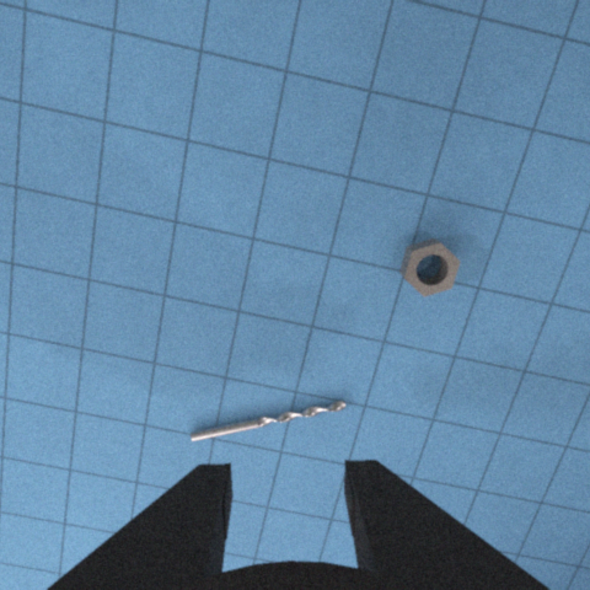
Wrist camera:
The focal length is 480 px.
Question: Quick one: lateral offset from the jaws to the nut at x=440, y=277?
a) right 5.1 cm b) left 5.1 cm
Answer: a

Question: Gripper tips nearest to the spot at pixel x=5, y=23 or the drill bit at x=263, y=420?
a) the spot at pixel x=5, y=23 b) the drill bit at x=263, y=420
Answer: b

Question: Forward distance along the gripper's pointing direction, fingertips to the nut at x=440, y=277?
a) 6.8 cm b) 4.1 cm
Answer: b

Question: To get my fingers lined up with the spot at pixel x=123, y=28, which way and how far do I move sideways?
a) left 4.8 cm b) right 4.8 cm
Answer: a

